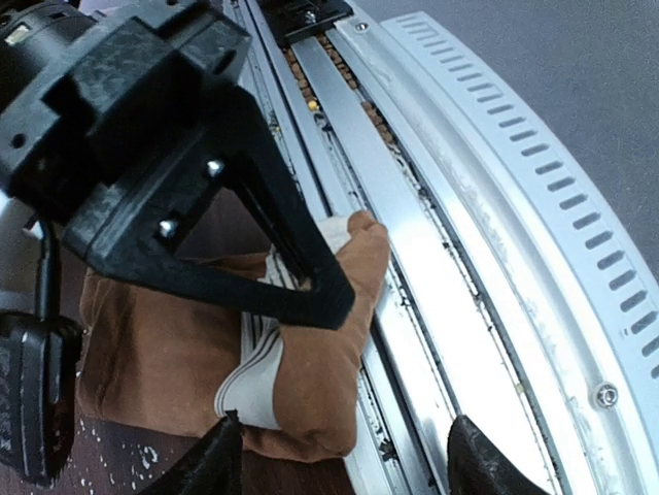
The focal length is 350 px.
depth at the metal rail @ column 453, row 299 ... 14 centimetres
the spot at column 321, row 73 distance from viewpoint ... 22 centimetres
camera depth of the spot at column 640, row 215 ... 13 centimetres
